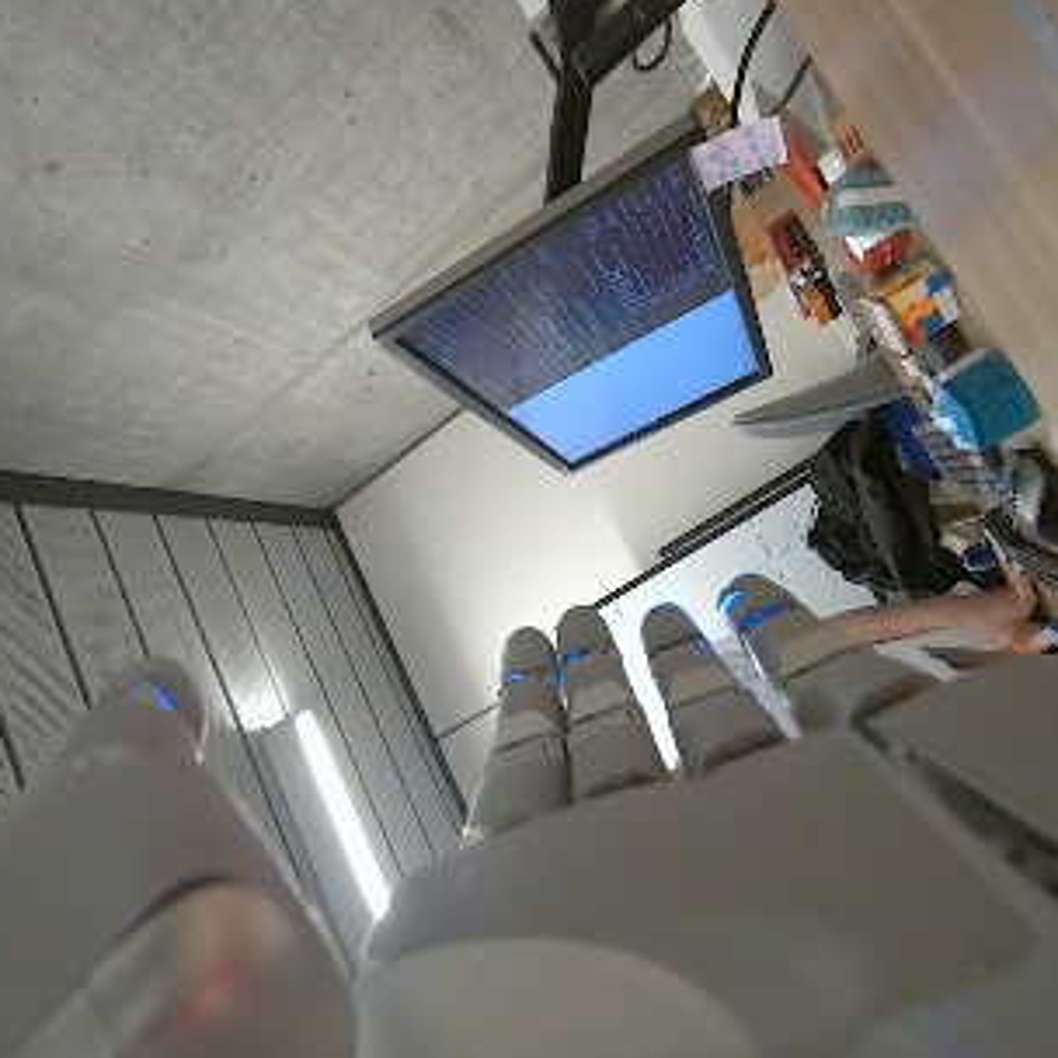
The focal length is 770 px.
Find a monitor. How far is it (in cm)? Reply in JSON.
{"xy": [582, 328], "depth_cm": 94.2}
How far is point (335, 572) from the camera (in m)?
2.734
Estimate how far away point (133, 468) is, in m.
2.041
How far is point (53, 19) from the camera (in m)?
1.017
